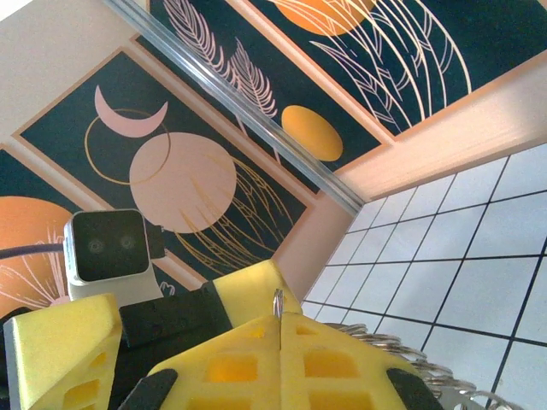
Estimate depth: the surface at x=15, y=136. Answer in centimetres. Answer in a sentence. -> The camera is separated from the surface at x=15, y=136 by 71.4 centimetres.
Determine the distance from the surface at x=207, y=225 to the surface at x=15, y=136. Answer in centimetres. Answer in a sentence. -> The segment joining the surface at x=207, y=225 and the surface at x=15, y=136 has a length of 44.9 centimetres.
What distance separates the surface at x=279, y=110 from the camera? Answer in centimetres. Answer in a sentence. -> The camera is separated from the surface at x=279, y=110 by 83.2 centimetres.
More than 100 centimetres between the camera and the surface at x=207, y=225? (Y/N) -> N
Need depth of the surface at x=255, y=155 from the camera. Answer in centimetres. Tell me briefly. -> The depth of the surface at x=255, y=155 is 88.7 centimetres.
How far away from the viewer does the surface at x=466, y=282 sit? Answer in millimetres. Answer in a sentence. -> The surface at x=466, y=282 lies at roughly 419 millimetres from the camera.
